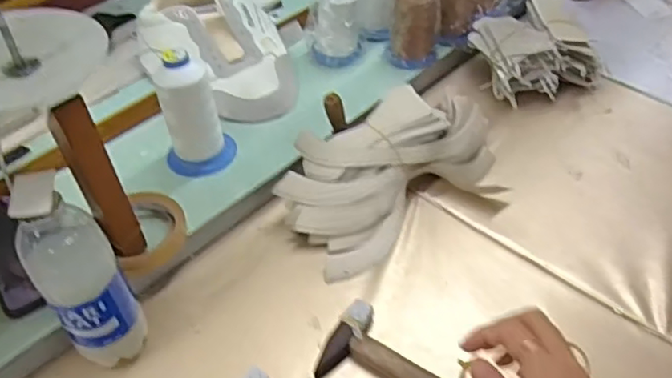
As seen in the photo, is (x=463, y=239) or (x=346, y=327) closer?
(x=346, y=327)

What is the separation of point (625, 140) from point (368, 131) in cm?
32.6

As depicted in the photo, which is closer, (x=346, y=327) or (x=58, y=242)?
(x=58, y=242)

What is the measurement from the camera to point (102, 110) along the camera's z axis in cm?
74.6

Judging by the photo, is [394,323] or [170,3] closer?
[394,323]

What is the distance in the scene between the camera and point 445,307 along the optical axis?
58.5cm

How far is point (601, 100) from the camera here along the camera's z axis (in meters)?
0.796

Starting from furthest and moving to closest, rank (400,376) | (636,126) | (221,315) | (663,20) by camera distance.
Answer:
(663,20) > (636,126) > (221,315) > (400,376)

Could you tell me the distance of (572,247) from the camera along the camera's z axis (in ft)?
2.086

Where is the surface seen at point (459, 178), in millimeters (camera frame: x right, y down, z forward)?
(140, -11, 689)

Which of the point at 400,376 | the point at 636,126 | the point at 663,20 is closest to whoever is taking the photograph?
the point at 400,376

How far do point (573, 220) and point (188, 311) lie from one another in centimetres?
41.9

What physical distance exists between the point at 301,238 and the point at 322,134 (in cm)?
16.3

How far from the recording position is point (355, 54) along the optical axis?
0.837 metres

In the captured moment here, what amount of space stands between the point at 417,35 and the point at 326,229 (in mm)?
320

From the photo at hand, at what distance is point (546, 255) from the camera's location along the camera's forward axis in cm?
63.4

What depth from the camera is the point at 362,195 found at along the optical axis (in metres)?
0.651

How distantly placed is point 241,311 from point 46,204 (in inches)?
9.06

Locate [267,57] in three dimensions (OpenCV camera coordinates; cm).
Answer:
(-9.1, -17.4, 80.1)

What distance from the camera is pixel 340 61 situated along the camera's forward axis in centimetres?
83.2

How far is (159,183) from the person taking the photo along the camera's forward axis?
67.4cm

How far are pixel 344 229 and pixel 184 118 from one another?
0.211m

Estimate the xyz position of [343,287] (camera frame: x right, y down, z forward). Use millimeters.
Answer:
(8, 99, 609)
